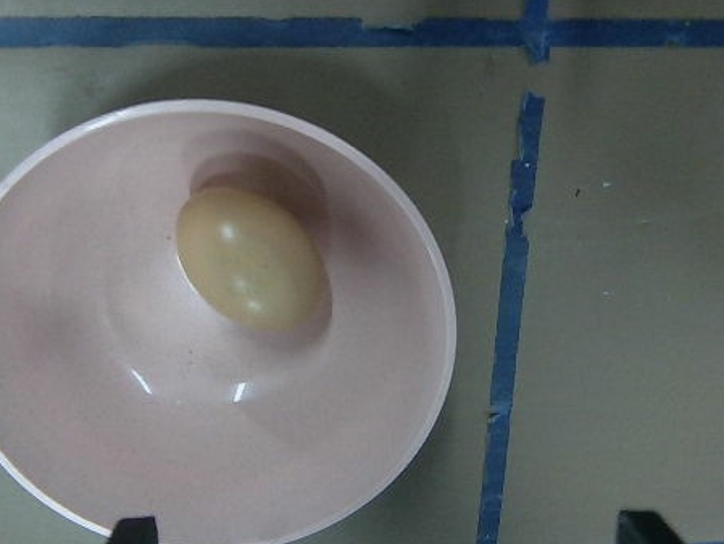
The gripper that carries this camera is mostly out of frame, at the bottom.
Check the distance from my fingertips to the egg at (x=249, y=259). Report lengths in cm. Answer in JSON.
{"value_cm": 11.2}
